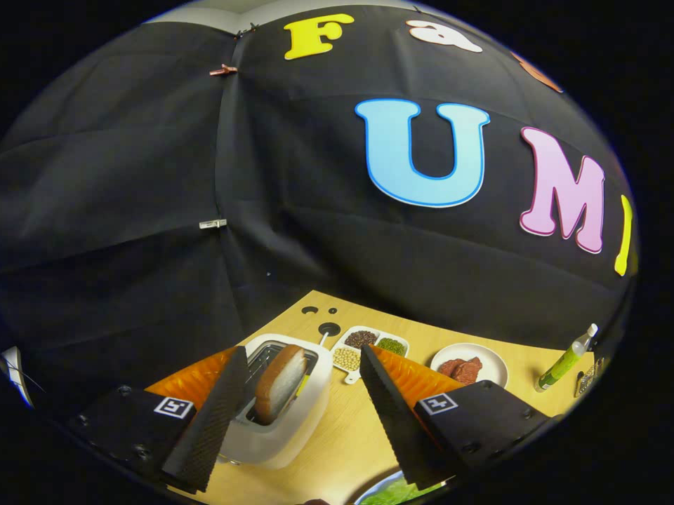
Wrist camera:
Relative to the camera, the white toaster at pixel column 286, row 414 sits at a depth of 17.2 centimetres.
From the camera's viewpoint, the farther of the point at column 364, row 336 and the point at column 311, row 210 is the point at column 311, row 210.
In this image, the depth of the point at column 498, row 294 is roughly 50.3 centimetres.
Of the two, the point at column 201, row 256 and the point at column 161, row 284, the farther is the point at column 201, row 256.
